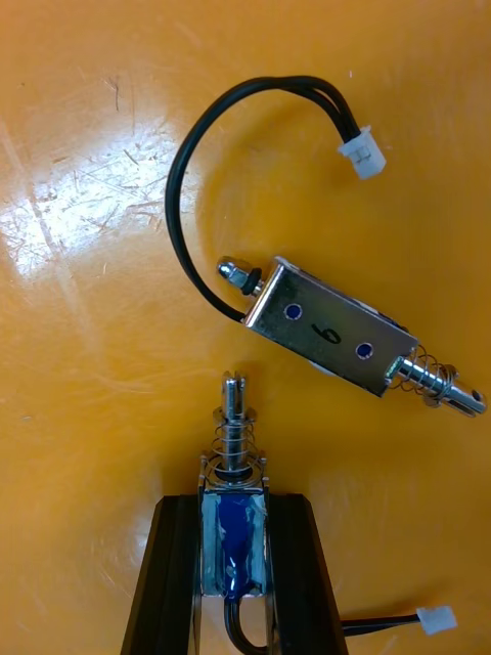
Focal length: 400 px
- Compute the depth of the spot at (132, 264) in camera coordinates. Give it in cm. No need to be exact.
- 9 cm from the camera.
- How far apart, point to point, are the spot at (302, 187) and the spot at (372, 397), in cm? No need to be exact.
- I'd say 5 cm.
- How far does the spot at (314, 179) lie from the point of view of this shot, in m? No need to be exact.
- I'd say 0.08 m.
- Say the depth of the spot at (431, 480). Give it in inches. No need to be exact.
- 4 in, roughly.
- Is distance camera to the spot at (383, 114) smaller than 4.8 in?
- yep
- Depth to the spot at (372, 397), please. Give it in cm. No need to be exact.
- It's about 9 cm away.
